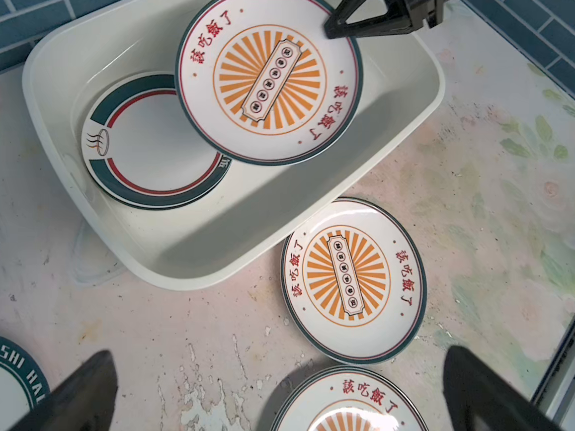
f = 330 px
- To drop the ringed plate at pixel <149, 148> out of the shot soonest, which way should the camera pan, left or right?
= right
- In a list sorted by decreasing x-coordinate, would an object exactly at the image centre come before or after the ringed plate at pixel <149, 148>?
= before
